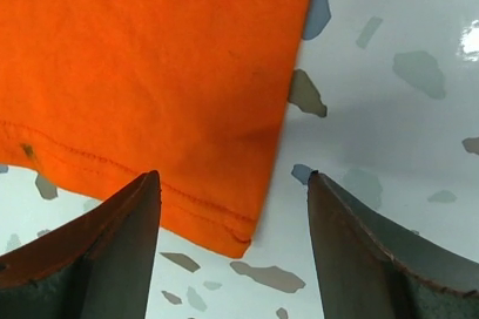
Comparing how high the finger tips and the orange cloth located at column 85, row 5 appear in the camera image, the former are lower.
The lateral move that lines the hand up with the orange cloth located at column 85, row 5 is 0.05 m left.
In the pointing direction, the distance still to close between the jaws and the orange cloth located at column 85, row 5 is 0.06 m.
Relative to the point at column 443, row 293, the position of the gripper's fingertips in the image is higher.
